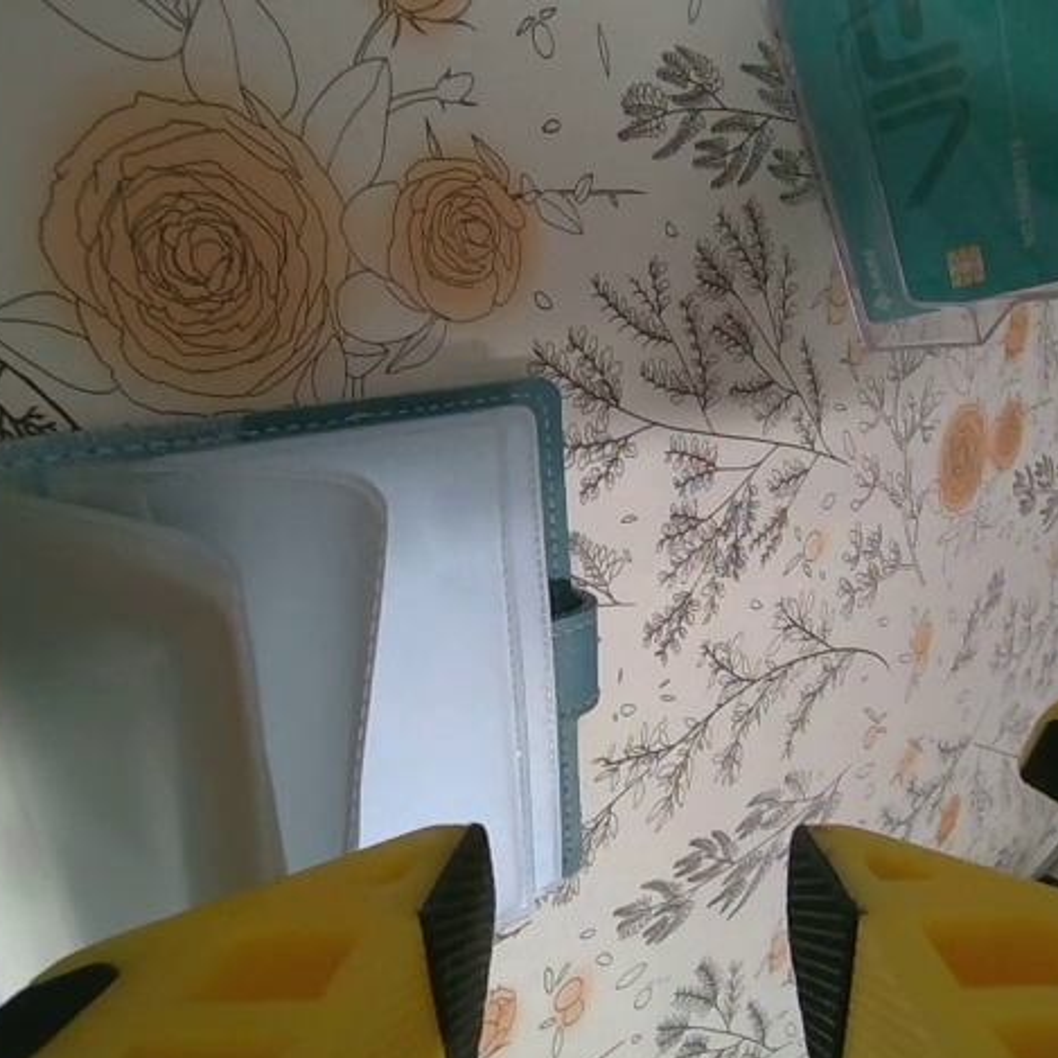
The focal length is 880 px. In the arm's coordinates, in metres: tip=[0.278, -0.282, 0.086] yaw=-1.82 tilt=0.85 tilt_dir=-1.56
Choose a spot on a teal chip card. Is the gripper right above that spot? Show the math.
Teal chip card: at (957, 150)
Where the gripper would land: (361, 714)
Error right in the picture ≈ 0.145 m
Error up in the picture ≈ 0.091 m
Picture right, in the arm's axes = (cos(yaw), sin(yaw)) = (cos(-1.82), sin(-1.82)) = (-0.247, -0.969)
Picture up, in the arm's axes = (-sin(yaw), cos(yaw)) = (0.969, -0.247)
Move = error right × picture right + error up × picture up = 0.145 × (-0.247, -0.969) + 0.091 × (0.969, -0.247) = (0.052, -0.163) m
New position = tip + move = (0.278, -0.282) + (0.052, -0.163) = (0.330, -0.445) m
Distance to move = √(0.052² + (-0.163)²) = 0.171 m
Lined up (within 0.02 m)? 0.171 ≥ 0.02, so no
